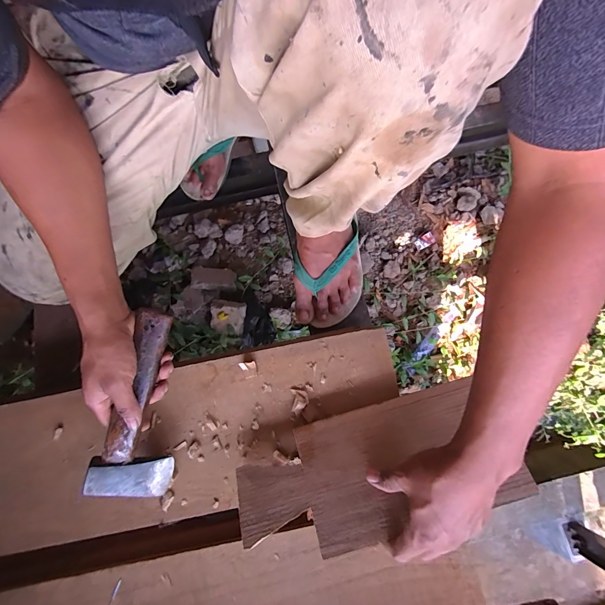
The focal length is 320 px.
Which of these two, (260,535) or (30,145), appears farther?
(260,535)

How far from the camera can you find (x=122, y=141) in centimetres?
36.4

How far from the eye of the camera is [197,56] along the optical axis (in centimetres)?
29.8

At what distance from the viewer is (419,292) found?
4.917 ft

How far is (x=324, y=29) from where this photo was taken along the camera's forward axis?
0.124 m

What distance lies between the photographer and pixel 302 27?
0.127 metres

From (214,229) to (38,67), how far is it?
1261mm

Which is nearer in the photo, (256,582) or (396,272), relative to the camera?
(256,582)

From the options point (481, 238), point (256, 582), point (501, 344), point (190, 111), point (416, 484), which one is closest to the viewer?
point (501, 344)

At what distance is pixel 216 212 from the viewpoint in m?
1.611

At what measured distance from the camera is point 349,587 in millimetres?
377

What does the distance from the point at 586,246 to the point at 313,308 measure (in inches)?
13.76

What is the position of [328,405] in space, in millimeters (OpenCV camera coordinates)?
(36, 141, 434)

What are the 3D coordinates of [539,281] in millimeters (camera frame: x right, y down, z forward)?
(167, -15, 224)

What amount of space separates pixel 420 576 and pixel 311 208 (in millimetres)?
462

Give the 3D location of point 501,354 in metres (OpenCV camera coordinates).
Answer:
(0.159, 0.042, 0.253)

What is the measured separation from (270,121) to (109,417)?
1.230 ft

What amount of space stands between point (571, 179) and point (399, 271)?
4.376ft

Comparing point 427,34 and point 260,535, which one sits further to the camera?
point 260,535

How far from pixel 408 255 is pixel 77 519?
4.723ft

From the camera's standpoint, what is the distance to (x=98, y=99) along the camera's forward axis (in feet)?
1.176

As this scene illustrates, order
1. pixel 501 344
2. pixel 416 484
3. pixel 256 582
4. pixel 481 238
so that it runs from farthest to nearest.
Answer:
pixel 481 238 → pixel 256 582 → pixel 416 484 → pixel 501 344

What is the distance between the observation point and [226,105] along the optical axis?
0.322m
